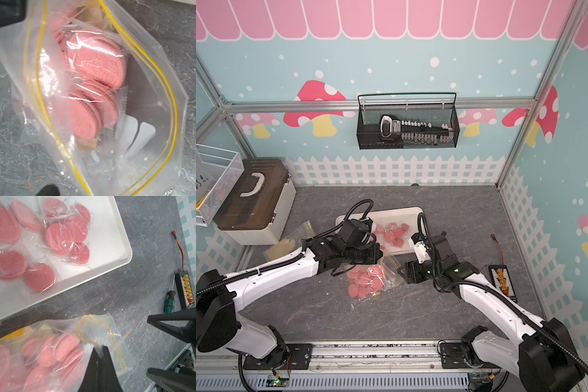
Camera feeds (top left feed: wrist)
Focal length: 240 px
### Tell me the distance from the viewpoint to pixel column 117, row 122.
roughly 20.5 centimetres

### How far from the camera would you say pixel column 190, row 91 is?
roughly 19.9 centimetres

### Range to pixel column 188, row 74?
roughly 20.2 centimetres

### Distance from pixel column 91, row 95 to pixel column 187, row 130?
roughly 8.4 centimetres

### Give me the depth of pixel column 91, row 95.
roughly 18.6 centimetres

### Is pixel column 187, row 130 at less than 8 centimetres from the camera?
no

